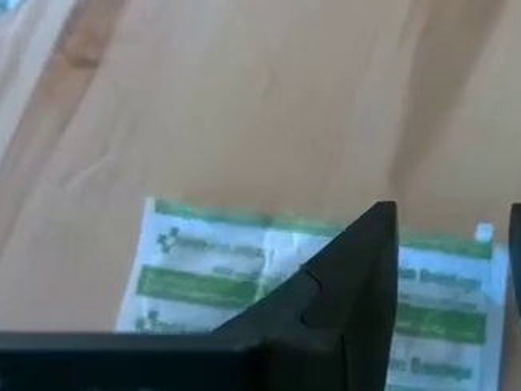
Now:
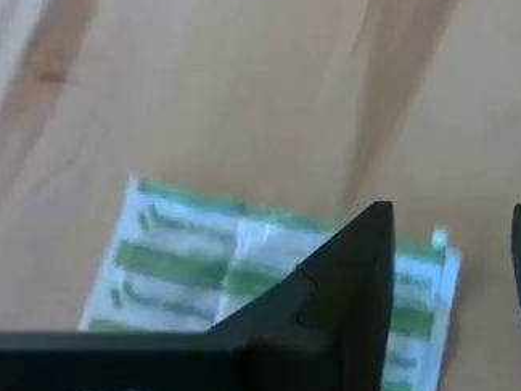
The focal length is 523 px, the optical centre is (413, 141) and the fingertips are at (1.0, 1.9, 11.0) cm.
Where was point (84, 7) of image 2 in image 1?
out of view
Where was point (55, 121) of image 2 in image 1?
[87, 107]
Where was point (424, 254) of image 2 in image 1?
[467, 255]
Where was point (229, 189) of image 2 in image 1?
[259, 197]
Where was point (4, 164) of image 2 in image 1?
[34, 152]
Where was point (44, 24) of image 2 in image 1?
[80, 7]
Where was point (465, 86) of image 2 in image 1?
[519, 81]
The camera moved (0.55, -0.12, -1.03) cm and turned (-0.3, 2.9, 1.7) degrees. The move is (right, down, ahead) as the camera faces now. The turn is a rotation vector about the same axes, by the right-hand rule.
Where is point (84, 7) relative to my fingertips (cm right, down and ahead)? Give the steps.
Same point in image 1: out of view, so can't triangulate
Estimated depth ≈ 15.1 cm
Right of the camera = (x - centre x) · depth / focal length = (84 - 413) · 15.1 / 523 = -9.5 cm
Down from the camera = (y - centre y) · depth / focal length = (7 - 141) · 15.1 / 523 = -3.9 cm
From the fingertips = (right, down, depth) - fingertips = (-9.5, -3.9, 15.1) - (1.0, 1.9, 11.0) = (-10.5, -5.8, 4.1) cm
Is that point where the fingertips would close? no
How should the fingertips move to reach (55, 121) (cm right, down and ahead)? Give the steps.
Same point in image 1: (87, 107)
Lens distortion: small
Corrected for the turn = (87, 107) rotated by (0.3, -2.9, -1.7) degrees = (48, 113)
Shift in y = 113 - 121 = -8 px, too small to triangulate
Estimated depth ≈ 14.4 cm
Right of the camera ≈ -10.0 cm
Down from the camera ≈ -0.6 cm
From the fingertips = (right, down, depth) - fingertips = (-10.0, -0.6, 14.4) - (1.0, 1.9, 11.0) = (-11.0, -2.5, 3.4) cm
Is that point where the fingertips would close? no
